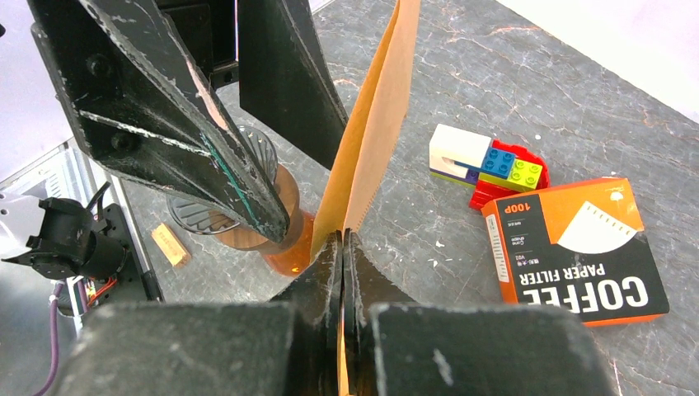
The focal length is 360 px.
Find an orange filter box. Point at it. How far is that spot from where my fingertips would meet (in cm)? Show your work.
Where the fingertips would meet: pixel (343, 239), depth ≈ 15.0 cm
Orange filter box: pixel (569, 241), depth ≈ 35.3 cm
Forward = object depth − fingertip depth = 35.3 − 15.0 = 20.3 cm
Right of the fingertips ≈ 22.3 cm
Down from the fingertips ≈ 2.5 cm
Distance = √(forward² + right² + down²) = √(20.3² + 22.3² + 2.5²) = 30.3 cm
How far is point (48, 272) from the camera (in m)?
0.439
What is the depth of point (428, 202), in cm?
47.8
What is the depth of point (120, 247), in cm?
52.5
